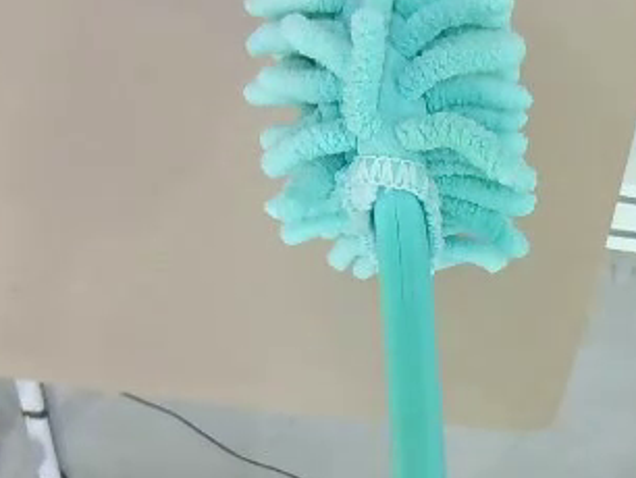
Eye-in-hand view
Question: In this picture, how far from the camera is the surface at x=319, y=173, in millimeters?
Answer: The depth is 151mm.

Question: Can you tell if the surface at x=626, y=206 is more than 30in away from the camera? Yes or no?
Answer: No.

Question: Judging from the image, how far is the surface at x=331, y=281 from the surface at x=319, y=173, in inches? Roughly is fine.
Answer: That's roughly 12in.

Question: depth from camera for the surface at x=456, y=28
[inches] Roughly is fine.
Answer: 6in.

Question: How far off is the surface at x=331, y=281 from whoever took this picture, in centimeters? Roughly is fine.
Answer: The surface at x=331, y=281 sits about 46cm away.

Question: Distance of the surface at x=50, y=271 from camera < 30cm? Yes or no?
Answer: No.

